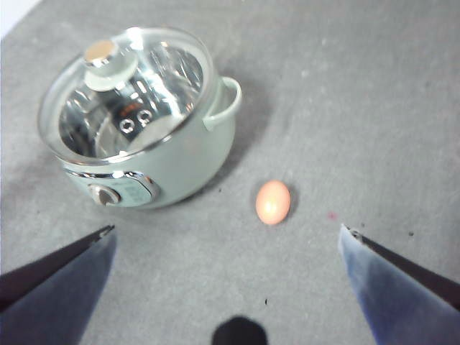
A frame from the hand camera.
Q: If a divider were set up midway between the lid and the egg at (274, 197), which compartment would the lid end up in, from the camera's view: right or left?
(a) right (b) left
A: (b)
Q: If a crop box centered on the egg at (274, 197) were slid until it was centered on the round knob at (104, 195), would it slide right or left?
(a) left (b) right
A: (a)
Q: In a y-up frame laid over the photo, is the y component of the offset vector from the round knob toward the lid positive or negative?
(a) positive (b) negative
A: (a)
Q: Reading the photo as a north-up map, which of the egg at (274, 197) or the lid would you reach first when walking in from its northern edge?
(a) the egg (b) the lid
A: (b)
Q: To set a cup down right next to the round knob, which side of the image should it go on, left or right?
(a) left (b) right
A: (a)
